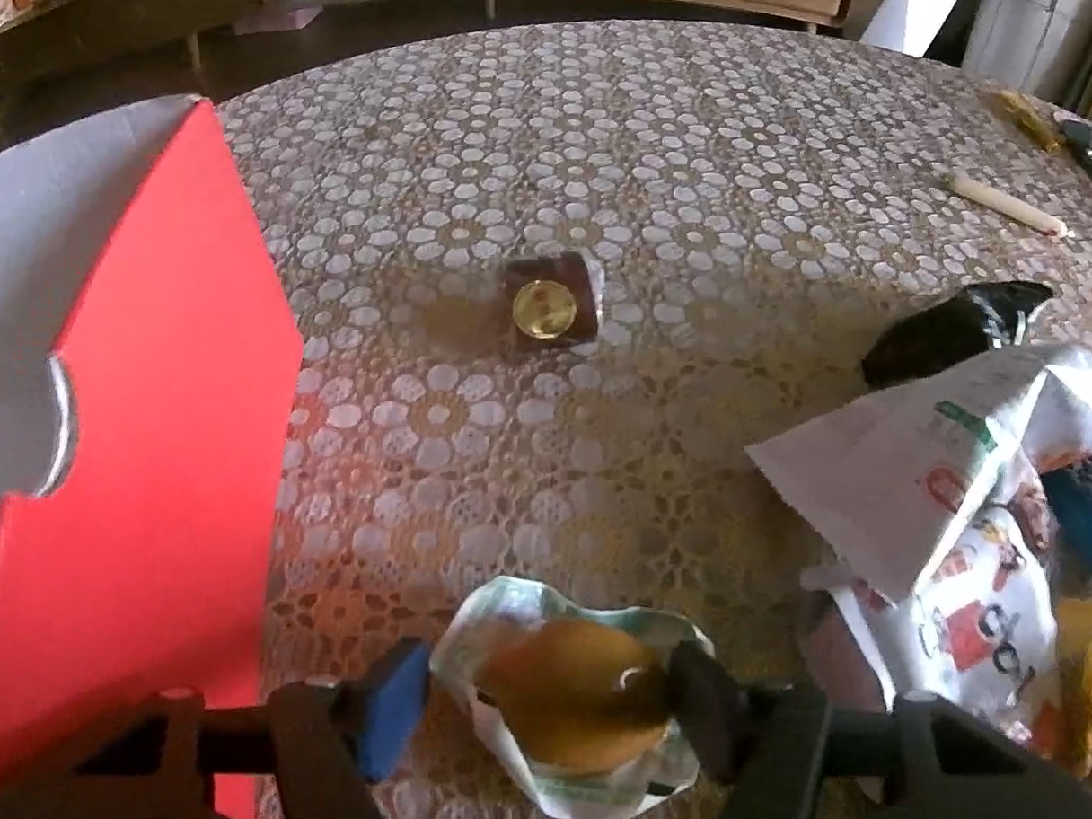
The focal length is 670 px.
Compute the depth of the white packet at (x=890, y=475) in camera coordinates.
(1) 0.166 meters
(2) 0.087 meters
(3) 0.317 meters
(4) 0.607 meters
(1) 0.166 meters
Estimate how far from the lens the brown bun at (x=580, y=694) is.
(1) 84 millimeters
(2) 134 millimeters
(2) 134 millimeters
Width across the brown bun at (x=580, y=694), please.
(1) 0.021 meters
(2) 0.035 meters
(2) 0.035 meters
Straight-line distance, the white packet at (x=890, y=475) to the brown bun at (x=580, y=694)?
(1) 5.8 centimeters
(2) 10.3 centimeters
(2) 10.3 centimeters
